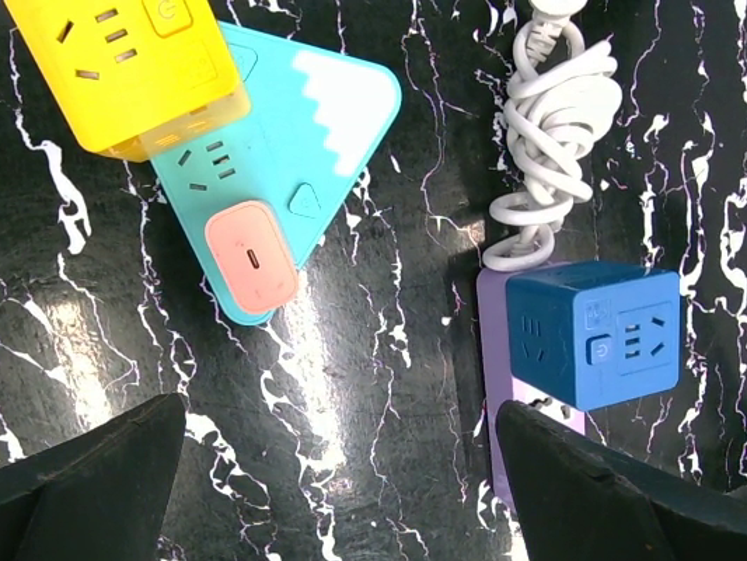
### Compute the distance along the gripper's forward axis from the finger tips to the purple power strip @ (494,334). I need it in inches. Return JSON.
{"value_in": 5.0}

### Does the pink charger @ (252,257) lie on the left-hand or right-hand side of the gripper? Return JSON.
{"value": "left"}

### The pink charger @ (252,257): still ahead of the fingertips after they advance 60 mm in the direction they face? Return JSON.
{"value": true}

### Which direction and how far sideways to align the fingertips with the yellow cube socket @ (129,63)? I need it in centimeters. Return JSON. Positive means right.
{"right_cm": -7.0}

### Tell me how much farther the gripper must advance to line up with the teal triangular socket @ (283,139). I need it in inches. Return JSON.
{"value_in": 5.7}

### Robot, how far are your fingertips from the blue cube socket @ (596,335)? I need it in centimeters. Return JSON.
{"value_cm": 15.4}

